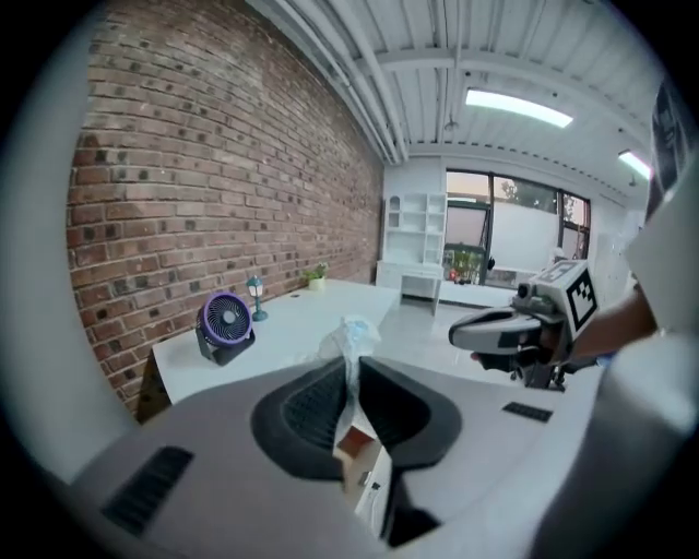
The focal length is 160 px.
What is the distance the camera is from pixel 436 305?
2471mm

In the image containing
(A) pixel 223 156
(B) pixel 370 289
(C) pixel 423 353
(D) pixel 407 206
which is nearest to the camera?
(A) pixel 223 156

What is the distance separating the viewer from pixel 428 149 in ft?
7.457

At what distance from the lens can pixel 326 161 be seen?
113.8cm

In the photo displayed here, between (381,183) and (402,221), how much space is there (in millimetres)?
795

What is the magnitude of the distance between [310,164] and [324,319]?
103.2 cm

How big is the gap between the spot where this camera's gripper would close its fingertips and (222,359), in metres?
0.501

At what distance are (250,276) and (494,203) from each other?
12.735 feet

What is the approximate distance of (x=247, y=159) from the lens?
59.2 cm

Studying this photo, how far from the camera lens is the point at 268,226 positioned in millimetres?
797

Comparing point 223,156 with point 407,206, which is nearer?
point 223,156

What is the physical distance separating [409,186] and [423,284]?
71.11 inches

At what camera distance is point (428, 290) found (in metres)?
2.915

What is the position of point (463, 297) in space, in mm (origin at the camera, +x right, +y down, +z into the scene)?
(2168, 345, 2805)

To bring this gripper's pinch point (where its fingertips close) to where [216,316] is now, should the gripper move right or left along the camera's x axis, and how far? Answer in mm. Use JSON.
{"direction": "left", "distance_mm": 372}

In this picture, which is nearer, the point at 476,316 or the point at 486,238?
the point at 476,316

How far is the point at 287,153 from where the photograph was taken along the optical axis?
0.793m

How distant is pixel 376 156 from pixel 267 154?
217.8 centimetres

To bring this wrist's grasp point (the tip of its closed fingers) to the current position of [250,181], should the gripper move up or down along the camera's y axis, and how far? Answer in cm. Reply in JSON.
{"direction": "up", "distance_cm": 51.6}

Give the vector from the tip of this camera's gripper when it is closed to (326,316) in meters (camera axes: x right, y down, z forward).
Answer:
(-0.122, 0.115, 0.632)

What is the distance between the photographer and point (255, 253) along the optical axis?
0.750 meters

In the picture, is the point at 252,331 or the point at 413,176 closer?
the point at 252,331

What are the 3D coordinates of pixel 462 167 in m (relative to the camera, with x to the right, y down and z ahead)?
(2.005, -2.018, 2.288)

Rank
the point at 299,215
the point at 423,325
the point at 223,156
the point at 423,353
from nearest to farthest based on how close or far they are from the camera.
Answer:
the point at 223,156 → the point at 299,215 → the point at 423,353 → the point at 423,325

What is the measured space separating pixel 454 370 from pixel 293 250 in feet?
5.971

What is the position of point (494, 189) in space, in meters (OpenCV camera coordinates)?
(2.695, -1.701, 2.285)

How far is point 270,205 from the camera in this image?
780 mm
